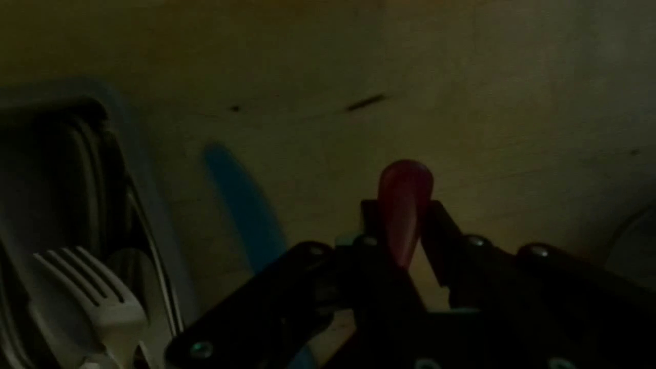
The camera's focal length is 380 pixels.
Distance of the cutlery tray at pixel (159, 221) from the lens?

158 mm.

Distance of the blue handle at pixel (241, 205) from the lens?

205 mm.

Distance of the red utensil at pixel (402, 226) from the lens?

154 mm.

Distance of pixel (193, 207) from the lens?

203 mm.

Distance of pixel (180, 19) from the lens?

173 mm.

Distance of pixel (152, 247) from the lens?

177 mm.

